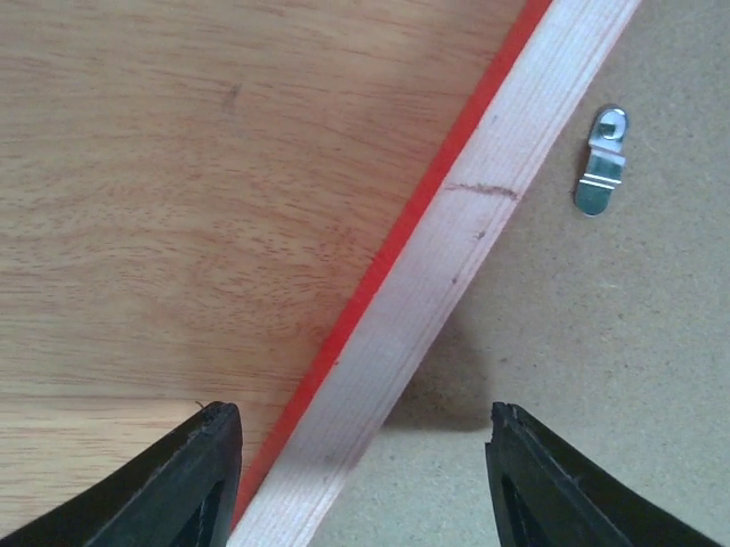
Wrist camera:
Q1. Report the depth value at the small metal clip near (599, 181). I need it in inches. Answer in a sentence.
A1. The range from the camera to the small metal clip near (599, 181) is 4.0in.

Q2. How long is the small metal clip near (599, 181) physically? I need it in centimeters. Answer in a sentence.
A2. The longest side of the small metal clip near (599, 181) is approximately 2.5cm.

